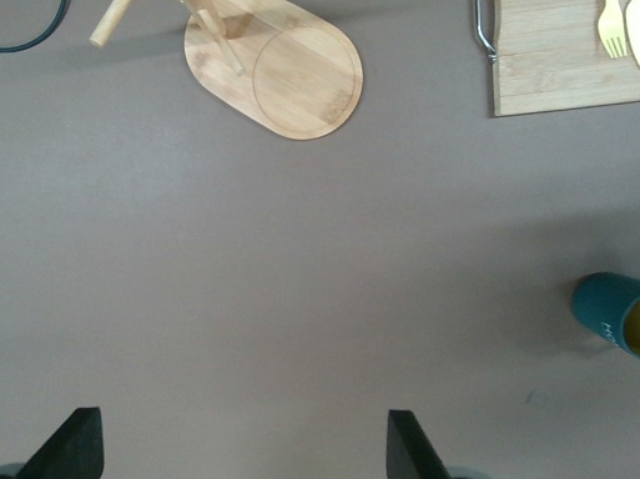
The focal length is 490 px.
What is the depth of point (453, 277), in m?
0.605
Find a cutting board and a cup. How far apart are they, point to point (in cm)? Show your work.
Cutting board: pixel (552, 65), depth ≈ 54.4 cm
Cup: pixel (624, 308), depth ≈ 50.8 cm
Gap across the image ≈ 27.8 cm
Depth gap = 54.4 - 50.8 = 3.6 cm
Straight-line distance = √(gap across the image² + depth gap²) = √(27.8² + 3.6²) = 28.0 cm
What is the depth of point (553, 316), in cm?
60.8
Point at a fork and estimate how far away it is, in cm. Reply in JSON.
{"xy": [610, 24], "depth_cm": 53.0}
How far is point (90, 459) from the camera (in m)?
0.143
